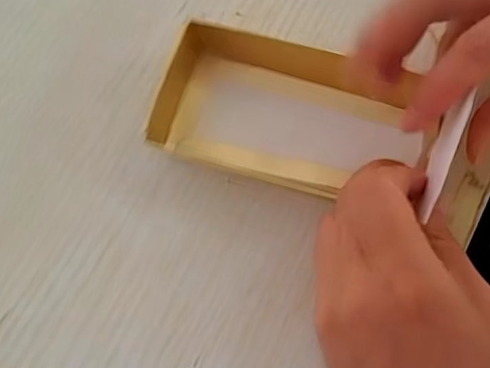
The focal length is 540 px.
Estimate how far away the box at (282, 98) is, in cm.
24.2
